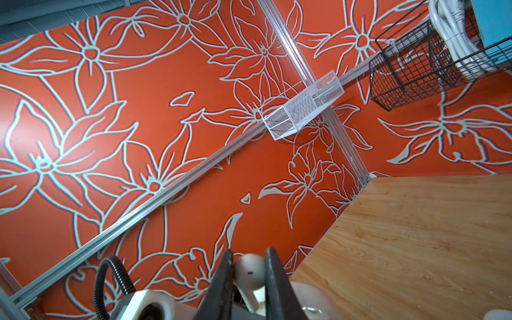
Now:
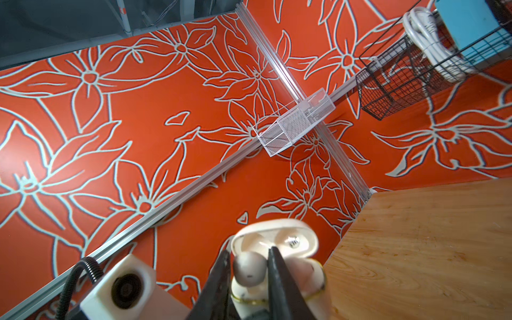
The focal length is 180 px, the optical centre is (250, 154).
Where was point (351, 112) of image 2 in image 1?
[359, 97]
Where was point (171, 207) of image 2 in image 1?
[179, 187]
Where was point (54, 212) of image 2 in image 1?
[70, 190]
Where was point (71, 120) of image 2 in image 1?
[76, 100]
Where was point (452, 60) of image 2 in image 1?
[474, 58]
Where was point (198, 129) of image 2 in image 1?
[203, 110]
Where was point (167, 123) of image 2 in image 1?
[172, 104]
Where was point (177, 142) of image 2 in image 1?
[182, 123]
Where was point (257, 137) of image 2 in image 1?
[262, 119]
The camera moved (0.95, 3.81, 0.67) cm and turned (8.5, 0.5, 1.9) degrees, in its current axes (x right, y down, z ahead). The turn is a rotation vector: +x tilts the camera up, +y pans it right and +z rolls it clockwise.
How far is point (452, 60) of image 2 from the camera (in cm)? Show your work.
Match in image 1: (474, 58)
Lens distortion: small, but non-square pixels can throw off triangulation
Estimated depth: about 31.7 cm
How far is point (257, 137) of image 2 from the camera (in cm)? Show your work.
Match in image 1: (262, 119)
Lens distortion: small
With the camera's turn undone = (262, 119) rotated by (-8.5, -0.5, -1.9) degrees = (260, 146)
Parallax in y = 146 - 137 = 9 px, too small to triangulate
Estimated depth: about 65.7 cm
